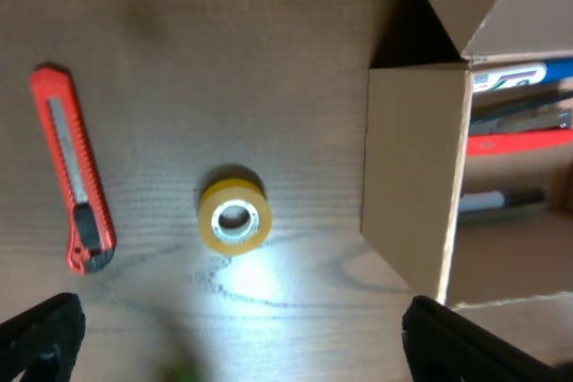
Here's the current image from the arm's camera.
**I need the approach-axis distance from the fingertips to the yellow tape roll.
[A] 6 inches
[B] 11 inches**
A

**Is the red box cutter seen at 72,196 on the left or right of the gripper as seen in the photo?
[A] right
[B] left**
B

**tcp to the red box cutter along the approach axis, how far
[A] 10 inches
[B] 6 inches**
B

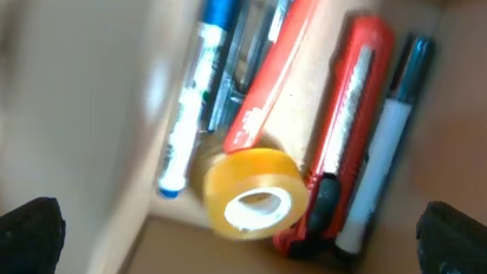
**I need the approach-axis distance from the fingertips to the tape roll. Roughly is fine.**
3 inches

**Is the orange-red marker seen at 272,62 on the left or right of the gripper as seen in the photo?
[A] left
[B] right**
B

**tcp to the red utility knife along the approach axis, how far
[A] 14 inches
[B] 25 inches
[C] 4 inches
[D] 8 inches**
C

